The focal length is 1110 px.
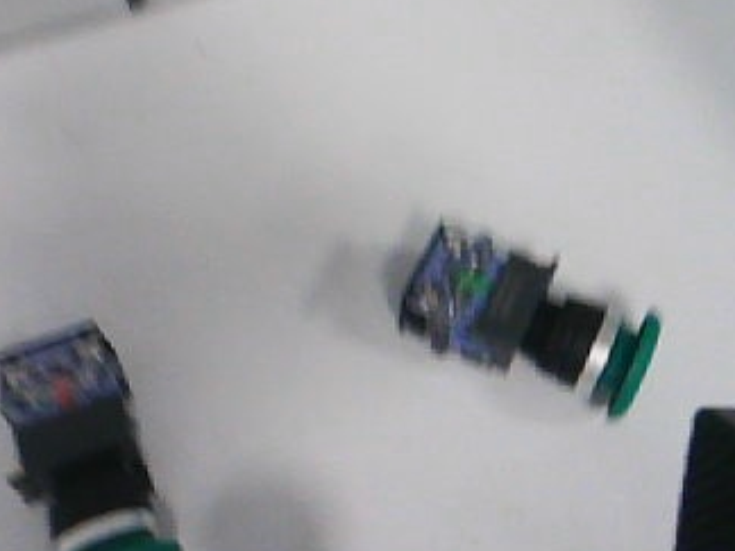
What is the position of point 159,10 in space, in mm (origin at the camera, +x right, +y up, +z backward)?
(-78, 99, -411)

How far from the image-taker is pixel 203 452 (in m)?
0.348

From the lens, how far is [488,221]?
0.382 metres

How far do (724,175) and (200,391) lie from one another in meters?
0.197

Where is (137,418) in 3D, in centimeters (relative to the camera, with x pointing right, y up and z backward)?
(-7.2, -4.5, -35.0)

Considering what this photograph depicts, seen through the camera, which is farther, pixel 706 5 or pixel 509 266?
pixel 706 5

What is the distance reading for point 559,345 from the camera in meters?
0.336

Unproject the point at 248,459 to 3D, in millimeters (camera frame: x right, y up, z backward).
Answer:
(-37, -57, -348)

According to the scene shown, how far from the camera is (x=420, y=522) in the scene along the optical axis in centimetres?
34.4

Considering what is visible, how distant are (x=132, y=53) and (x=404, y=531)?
196 millimetres

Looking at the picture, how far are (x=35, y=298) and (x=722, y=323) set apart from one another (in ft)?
0.744

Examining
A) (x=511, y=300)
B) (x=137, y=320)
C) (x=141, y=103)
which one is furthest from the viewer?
(x=141, y=103)

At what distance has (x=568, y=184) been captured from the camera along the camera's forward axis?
38.9cm

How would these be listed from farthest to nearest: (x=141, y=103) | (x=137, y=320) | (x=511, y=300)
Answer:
(x=141, y=103) > (x=137, y=320) > (x=511, y=300)

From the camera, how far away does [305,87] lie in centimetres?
40.0

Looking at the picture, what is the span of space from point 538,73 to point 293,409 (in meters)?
0.154

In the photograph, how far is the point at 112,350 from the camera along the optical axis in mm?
340

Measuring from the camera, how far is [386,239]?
378 millimetres

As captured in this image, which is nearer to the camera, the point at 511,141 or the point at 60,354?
the point at 60,354

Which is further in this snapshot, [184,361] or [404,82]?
[404,82]

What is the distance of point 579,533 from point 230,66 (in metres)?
0.201

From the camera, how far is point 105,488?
31.4 cm

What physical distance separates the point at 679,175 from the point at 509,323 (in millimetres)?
104
